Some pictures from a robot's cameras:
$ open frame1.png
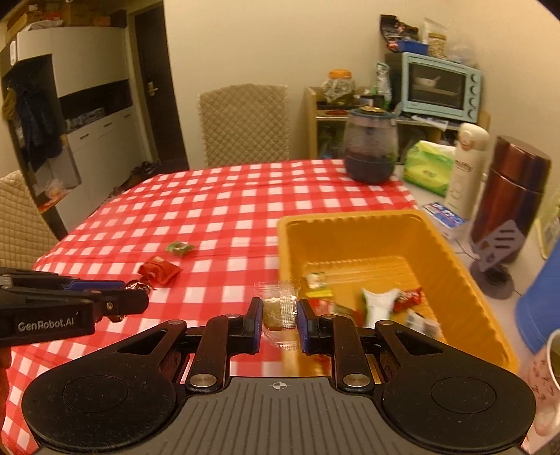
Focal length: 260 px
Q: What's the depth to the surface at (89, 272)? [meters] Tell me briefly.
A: Estimated at 0.383 m.
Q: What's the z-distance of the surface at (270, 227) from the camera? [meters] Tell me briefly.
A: About 0.449 m.
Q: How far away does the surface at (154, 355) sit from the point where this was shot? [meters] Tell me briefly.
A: It's about 0.064 m away.
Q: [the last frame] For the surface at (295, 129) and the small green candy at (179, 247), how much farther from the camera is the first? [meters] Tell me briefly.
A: 0.952 m behind.
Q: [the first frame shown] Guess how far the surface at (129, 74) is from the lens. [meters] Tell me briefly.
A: 2.265 m.
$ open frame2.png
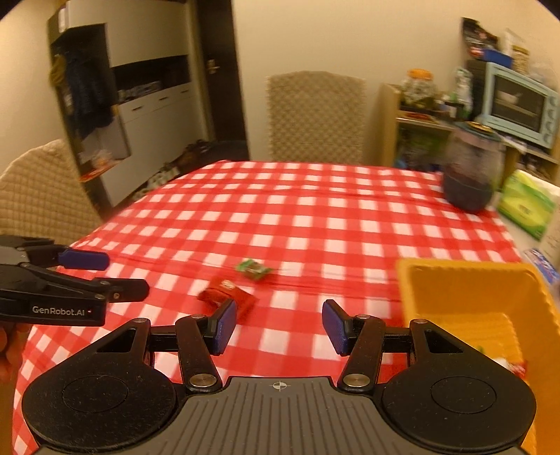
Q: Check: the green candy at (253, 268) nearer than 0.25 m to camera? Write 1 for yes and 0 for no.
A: 0
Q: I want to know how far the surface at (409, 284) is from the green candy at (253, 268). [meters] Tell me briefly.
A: approx 0.187 m
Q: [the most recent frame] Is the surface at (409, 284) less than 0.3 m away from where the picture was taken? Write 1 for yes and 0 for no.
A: 1
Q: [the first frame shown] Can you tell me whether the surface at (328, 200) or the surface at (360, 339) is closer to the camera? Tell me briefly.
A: It looks like the surface at (360, 339) is nearer.
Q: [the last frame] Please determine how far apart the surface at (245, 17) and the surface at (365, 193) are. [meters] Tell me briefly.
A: approx 1.221 m
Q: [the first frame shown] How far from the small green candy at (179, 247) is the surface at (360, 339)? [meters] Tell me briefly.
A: Around 0.374 m.
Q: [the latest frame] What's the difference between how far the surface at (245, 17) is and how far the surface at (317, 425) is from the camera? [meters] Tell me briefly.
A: The surface at (245, 17) is farther by 0.933 m.
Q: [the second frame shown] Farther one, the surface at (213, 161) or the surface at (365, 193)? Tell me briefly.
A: The surface at (213, 161), I'd say.
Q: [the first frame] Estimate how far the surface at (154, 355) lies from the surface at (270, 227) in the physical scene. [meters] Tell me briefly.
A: It's about 0.390 m.
